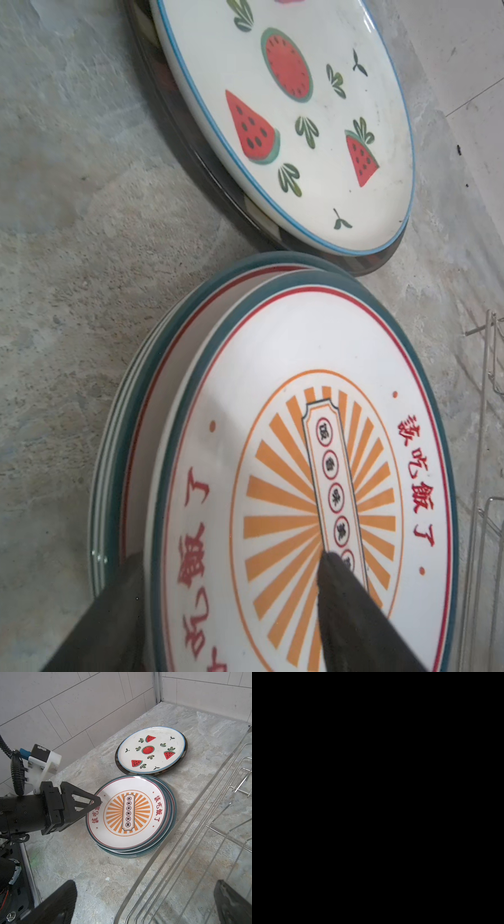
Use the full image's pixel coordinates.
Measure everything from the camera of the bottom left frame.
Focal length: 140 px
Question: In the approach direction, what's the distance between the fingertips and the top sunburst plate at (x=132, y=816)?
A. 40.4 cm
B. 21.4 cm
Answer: B. 21.4 cm

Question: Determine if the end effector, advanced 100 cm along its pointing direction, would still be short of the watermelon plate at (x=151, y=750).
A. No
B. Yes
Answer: A. No

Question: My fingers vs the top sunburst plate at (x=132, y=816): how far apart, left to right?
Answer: 1.6 cm to the left

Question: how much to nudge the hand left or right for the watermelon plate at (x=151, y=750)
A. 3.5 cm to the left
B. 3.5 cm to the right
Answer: B. 3.5 cm to the right

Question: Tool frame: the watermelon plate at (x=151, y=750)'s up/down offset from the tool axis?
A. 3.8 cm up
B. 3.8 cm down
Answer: A. 3.8 cm up

